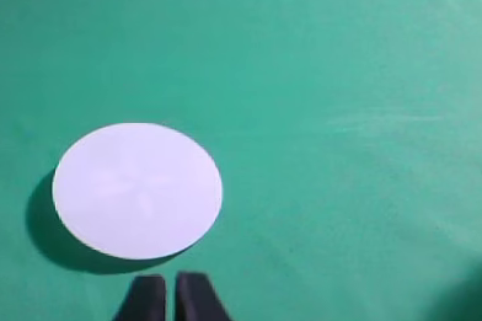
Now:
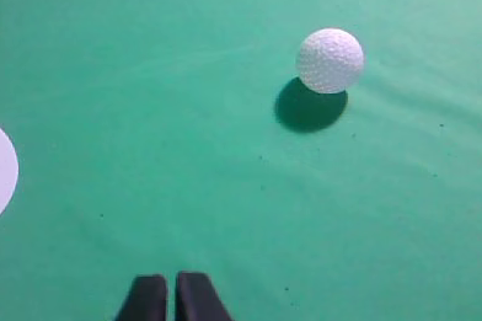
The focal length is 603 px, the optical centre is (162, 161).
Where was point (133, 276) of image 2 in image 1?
[312, 310]
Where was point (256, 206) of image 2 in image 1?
[431, 272]
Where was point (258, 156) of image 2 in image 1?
[439, 226]
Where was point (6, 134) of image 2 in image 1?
[215, 163]
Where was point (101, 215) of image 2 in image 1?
[289, 251]
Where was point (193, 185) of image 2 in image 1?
[374, 241]
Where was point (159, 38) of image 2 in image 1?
[356, 95]
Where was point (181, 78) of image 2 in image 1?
[373, 137]
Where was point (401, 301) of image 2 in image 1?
out of view
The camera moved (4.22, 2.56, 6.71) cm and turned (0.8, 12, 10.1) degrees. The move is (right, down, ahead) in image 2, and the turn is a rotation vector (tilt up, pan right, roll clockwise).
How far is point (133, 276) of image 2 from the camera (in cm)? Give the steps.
Same point in image 1: (312, 310)
Lens distortion: small
With the camera's turn undone = (312, 310) rotated by (-0.8, -12, -10.1) degrees = (207, 297)
Disparity in x = 207 - 133 = 74 px
Pixels from centre = 207 - 162 = 45 px
Depth = (focal length * move right - pixels from centre * move ahead) / disparity = (603 * 4.22 - 45 * 6.71) / 74 = (2544.66 - 301.95) / 74 = 2242.71 / 74 = 30.3 cm
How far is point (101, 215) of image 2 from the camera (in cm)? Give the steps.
Same point in image 1: (289, 251)
Lens distortion: small
With the camera's turn undone = (289, 251) rotated by (-0.8, -12, -10.1) degrees = (176, 245)
Disparity in x = 176 - 101 = 75 px
Pixels from centre = 176 - 162 = 14 px
Depth = (focal length * move right - pixels from centre * move ahead) / disparity = (603 * 4.22 - 14 * 6.71) / 75 = (2544.66 - 93.94) / 75 = 2450.72 / 75 = 32.7 cm
